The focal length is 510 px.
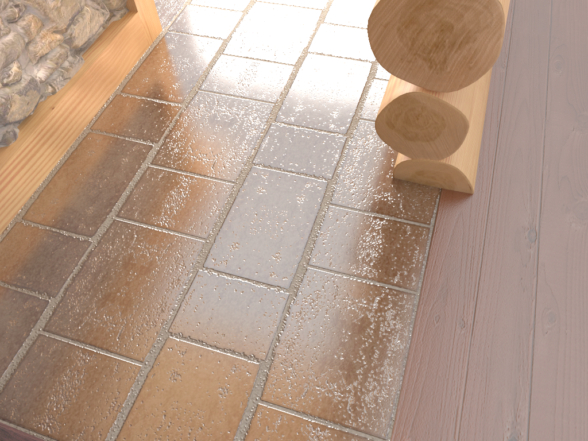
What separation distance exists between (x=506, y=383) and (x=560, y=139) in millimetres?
1161

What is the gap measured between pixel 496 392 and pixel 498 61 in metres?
1.68

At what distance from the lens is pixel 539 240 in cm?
190

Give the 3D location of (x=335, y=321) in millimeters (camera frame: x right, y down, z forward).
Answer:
(141, 347, 1752)

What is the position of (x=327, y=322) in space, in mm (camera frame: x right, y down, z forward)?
(113, 352, 1750)

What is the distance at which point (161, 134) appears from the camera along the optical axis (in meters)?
2.35

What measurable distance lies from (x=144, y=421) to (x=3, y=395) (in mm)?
490

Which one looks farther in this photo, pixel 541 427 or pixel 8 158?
pixel 8 158

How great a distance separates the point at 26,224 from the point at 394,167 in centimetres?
152

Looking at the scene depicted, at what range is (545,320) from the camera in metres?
1.71

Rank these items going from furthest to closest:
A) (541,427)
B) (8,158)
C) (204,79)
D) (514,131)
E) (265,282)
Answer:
(204,79), (514,131), (8,158), (265,282), (541,427)

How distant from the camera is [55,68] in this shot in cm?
219

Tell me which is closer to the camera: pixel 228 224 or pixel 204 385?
pixel 204 385

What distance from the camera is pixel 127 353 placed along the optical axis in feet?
5.65

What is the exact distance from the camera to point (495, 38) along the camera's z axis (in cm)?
151

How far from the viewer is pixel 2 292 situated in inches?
74.4

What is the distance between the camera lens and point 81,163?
7.43 feet

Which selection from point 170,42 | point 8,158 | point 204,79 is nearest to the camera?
point 8,158

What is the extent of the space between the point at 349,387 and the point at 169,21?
228 centimetres

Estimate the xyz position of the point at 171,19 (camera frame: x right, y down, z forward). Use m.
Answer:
(-0.70, -1.15, 2.91)

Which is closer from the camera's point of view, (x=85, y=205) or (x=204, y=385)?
(x=204, y=385)

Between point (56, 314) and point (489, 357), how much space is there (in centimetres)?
150

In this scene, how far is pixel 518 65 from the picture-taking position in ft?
8.23
